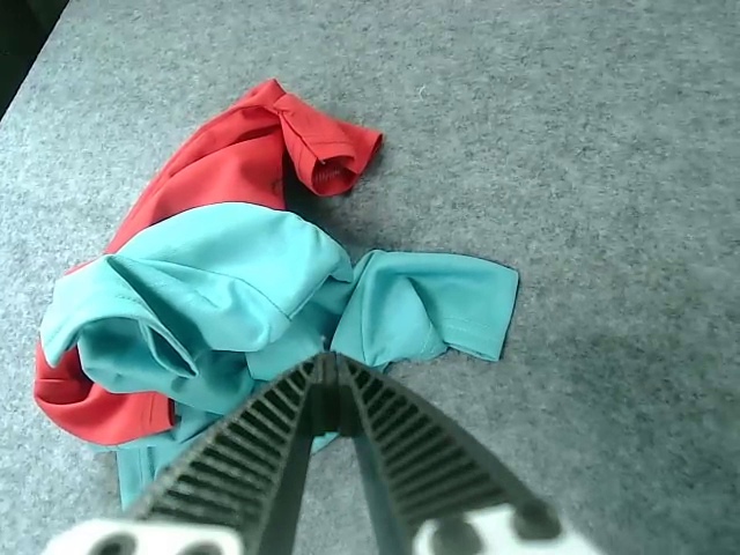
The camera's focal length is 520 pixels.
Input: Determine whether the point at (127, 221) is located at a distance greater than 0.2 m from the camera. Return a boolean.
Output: true
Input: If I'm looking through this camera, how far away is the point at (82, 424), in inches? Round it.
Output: Looks like 11 in.
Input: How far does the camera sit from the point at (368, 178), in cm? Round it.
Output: Maybe 36 cm.
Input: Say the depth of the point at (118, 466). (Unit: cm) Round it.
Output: The camera is 32 cm from the point at (118, 466).
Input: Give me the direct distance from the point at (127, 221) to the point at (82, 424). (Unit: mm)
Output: Roughly 115 mm in a straight line.
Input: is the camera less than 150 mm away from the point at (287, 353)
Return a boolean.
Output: false
